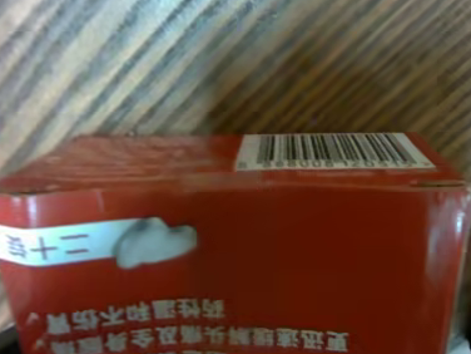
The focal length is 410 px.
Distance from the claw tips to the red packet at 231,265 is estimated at 4 cm.
